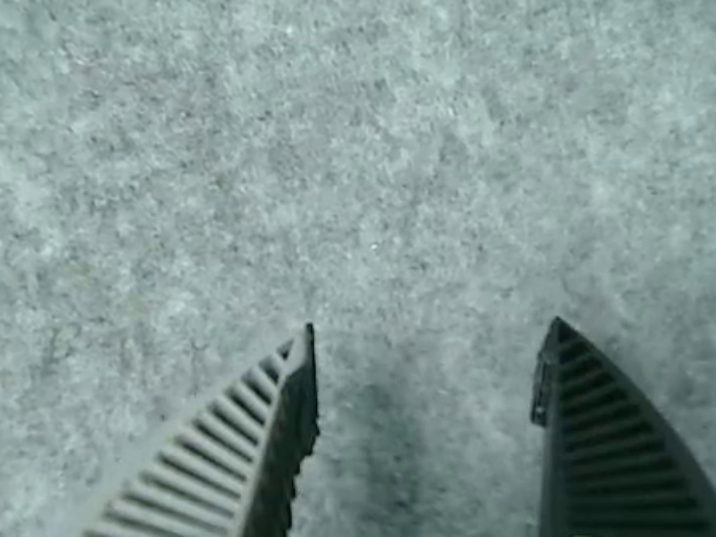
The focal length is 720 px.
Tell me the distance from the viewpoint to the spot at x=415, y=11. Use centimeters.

15.2 cm.

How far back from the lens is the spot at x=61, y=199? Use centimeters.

14.9 cm.

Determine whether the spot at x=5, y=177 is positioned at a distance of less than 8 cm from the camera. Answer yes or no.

No.

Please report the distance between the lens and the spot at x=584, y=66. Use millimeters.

152 mm.

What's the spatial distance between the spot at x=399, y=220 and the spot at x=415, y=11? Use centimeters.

4.5 cm.

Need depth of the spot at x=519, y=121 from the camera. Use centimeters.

15.1 cm.

